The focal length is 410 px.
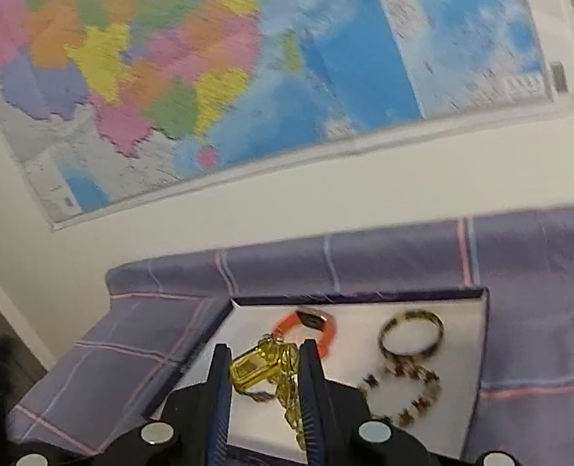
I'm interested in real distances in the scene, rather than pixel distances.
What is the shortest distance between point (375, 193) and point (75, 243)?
657 mm

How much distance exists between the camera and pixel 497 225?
1.258 ft

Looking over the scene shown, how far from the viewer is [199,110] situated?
0.483 metres

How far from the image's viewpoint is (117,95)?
1.714 ft

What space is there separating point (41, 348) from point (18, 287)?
0.351 metres

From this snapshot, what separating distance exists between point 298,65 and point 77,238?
0.618 meters

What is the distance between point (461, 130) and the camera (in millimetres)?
369

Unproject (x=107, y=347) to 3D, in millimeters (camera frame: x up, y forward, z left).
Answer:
(-167, 547, 264)

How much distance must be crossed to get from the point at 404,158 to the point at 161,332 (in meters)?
0.383

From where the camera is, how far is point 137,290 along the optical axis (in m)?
0.705

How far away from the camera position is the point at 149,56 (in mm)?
466

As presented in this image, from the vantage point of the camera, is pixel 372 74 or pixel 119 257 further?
pixel 119 257

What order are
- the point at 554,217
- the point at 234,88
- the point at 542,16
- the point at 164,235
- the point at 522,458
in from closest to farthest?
1. the point at 522,458
2. the point at 542,16
3. the point at 554,217
4. the point at 234,88
5. the point at 164,235

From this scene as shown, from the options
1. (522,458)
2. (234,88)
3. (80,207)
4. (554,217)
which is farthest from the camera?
(80,207)

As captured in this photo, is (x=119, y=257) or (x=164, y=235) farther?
(x=119, y=257)

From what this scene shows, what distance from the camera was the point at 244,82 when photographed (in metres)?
0.437

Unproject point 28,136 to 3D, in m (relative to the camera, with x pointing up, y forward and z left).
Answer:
(0.197, 0.672, 0.500)

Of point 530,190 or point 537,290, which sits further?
point 530,190

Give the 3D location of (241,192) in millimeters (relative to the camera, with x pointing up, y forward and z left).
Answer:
(53, 529, 59)

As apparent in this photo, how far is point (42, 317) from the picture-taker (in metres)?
1.188

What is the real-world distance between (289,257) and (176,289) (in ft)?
0.768

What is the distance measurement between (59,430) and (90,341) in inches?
7.35

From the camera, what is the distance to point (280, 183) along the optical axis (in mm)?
497
